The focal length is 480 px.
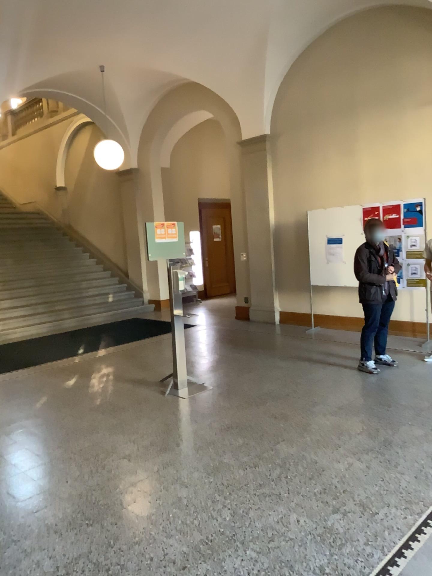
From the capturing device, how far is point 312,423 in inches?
158

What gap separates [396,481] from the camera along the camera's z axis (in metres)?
3.02

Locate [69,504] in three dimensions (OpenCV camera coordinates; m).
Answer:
(-0.90, 1.38, 2.98)

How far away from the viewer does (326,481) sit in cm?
307

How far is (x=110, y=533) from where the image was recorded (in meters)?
2.67

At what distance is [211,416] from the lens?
4.28 metres

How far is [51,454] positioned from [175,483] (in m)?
1.14

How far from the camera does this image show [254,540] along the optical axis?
2.54 meters

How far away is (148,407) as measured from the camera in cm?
461

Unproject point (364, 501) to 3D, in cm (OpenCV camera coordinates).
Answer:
(88, 129, 282)

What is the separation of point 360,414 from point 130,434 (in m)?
1.95

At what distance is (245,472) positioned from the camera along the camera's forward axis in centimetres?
325

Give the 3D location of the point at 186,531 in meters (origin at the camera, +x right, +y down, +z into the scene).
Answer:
(-0.16, 1.37, 2.65)

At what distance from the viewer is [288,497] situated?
292 cm
